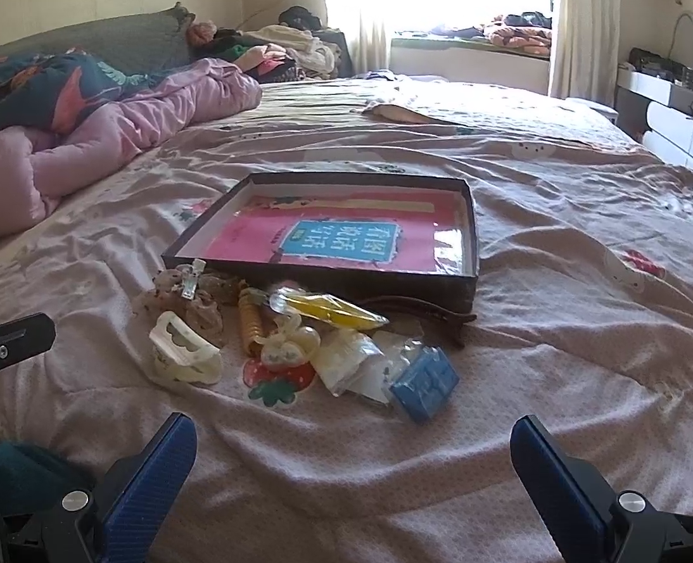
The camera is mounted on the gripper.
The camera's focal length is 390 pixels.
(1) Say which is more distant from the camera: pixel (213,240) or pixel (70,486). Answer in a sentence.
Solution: Of pixel (213,240) and pixel (70,486), the more distant from the viewpoint is pixel (213,240).
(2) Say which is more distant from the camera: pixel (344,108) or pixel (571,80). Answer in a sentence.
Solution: Of pixel (344,108) and pixel (571,80), the more distant from the viewpoint is pixel (571,80).
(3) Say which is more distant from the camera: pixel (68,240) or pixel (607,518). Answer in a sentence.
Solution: Of pixel (68,240) and pixel (607,518), the more distant from the viewpoint is pixel (68,240).
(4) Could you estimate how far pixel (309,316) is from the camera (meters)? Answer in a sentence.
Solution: Measured from the camera, pixel (309,316) is 0.275 meters away.
